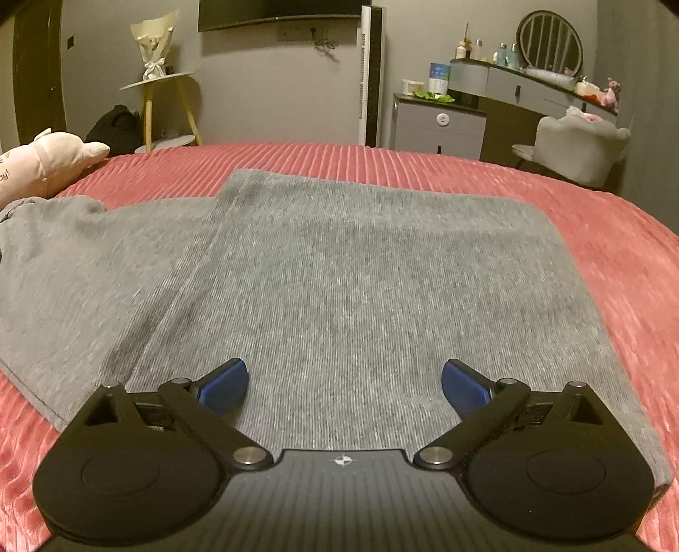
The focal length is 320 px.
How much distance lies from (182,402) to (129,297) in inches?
5.56

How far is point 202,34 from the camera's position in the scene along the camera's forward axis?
1.350 meters

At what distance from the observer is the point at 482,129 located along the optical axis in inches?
49.49

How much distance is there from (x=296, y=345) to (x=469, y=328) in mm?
96

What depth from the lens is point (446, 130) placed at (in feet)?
4.200

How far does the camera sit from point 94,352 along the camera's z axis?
0.139 metres

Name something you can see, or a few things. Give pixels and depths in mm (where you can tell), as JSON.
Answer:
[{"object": "bedcover", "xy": [615, 254], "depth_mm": 276}, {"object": "grey dresser", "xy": [441, 123], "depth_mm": 1265}, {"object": "yellow stool", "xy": [148, 116], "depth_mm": 1318}, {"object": "pants", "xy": [360, 263]}, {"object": "plush", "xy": [46, 161]}, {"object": "padded chair", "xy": [577, 144], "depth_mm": 1015}]

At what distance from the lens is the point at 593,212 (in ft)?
1.253

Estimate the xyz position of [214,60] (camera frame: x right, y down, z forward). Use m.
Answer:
(-0.810, -1.402, 1.468)

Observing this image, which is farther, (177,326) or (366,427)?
(177,326)

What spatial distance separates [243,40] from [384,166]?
1.763 meters

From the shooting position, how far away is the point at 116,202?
0.353 m

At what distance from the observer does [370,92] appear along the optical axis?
53.09 inches

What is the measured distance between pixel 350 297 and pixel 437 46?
5.918 feet

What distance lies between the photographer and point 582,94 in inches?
44.64

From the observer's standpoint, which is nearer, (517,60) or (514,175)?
(514,175)

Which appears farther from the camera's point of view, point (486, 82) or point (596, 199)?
point (486, 82)

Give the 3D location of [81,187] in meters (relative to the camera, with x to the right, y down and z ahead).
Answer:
(-0.497, -0.186, 0.420)
